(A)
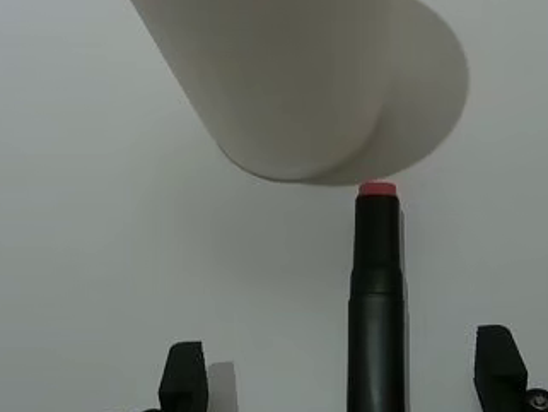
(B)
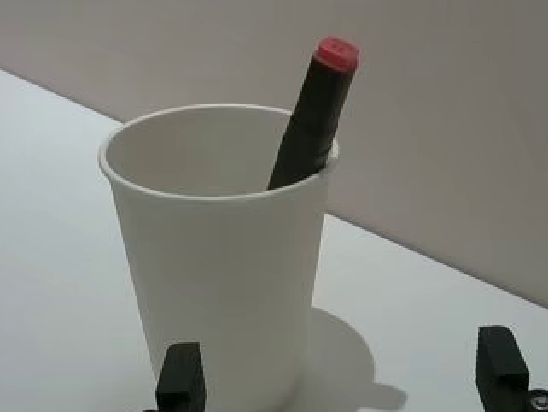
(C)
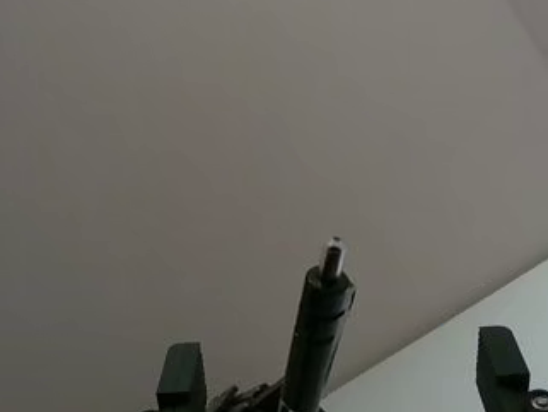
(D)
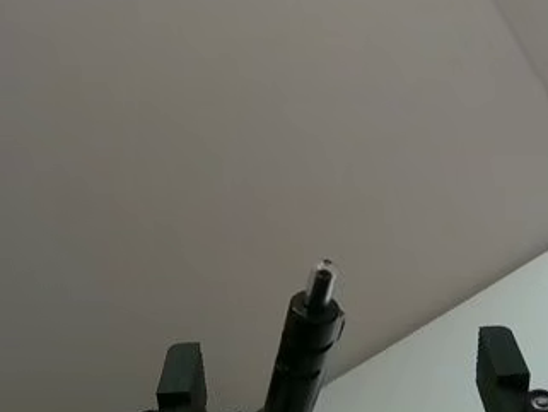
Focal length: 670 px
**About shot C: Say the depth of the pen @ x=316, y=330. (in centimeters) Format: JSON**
{"answer_cm": 17.6}

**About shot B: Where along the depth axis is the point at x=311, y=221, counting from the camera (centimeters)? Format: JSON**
{"answer_cm": 24.1}

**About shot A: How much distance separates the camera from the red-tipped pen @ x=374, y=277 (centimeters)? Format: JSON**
{"answer_cm": 18.2}

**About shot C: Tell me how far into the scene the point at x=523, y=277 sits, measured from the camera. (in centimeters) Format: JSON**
{"answer_cm": 75.4}

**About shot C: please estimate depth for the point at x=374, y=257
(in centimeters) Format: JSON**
{"answer_cm": 76.7}

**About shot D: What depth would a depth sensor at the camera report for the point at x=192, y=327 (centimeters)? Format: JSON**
{"answer_cm": 74.4}

